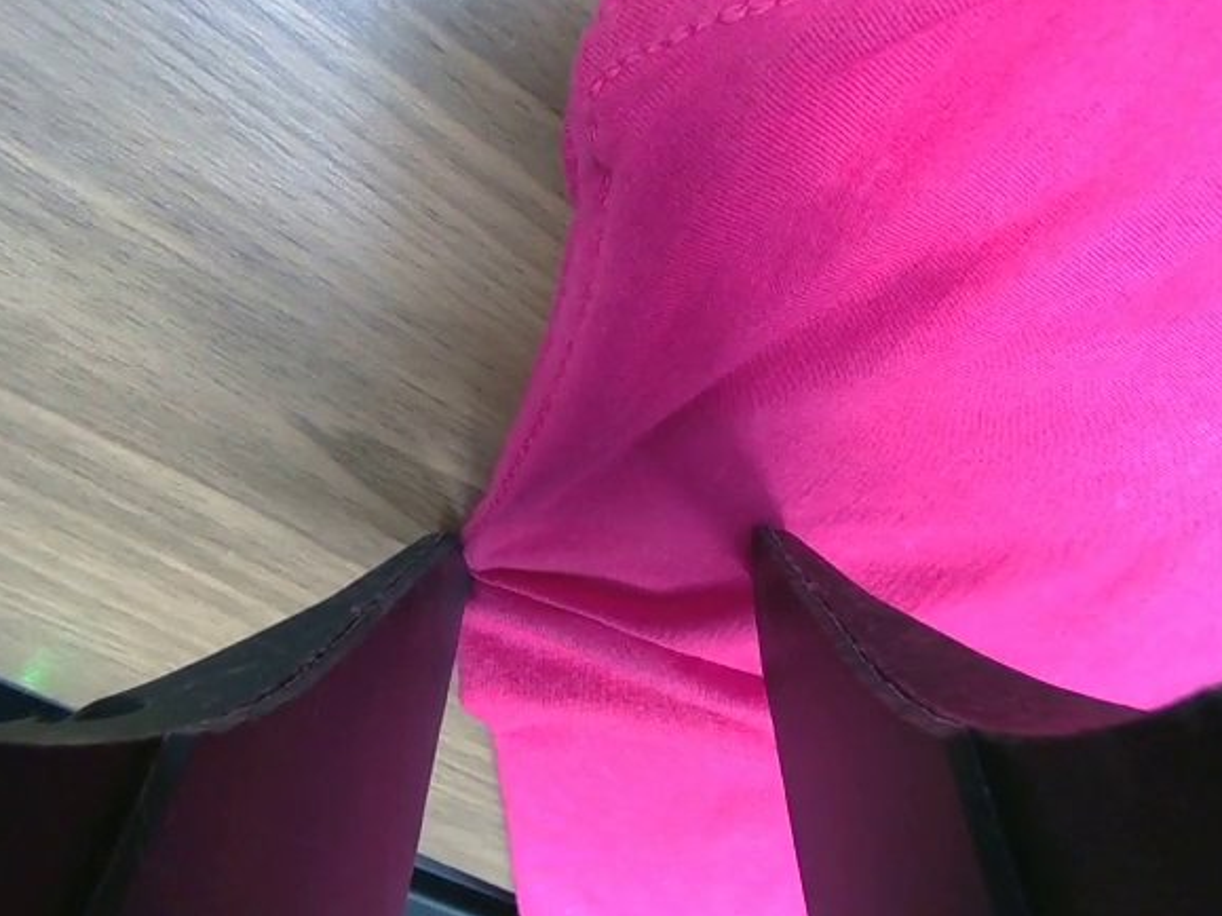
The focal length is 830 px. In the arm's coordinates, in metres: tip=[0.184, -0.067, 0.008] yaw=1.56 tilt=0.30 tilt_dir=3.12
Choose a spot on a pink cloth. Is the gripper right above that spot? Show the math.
Pink cloth: at (936, 292)
Spot straight below the gripper: (606, 547)
Error right in the picture: about 0.048 m
Error up in the picture: about 0.051 m
Picture right, in the arm's axes = (cos(yaw), sin(yaw)) = (cos(1.56), sin(1.56)) = (0.011, 1.000)
Picture up, in the arm's axes = (-sin(yaw), cos(yaw)) = (-1.000, 0.011)
Move = error right * picture right + error up * picture up = 0.048 * (0.011, 1.000) + 0.051 * (-1.000, 0.011) = (-0.050, 0.049) m
Goal = tip + move = (0.184, -0.067) + (-0.050, 0.049) = (0.134, -0.018) m
Length of the move = sqrt((-0.050)^2 + 0.049^2) = 0.070 m
Lined up (within 0.02 m)? 0.070 >= 0.02, so no
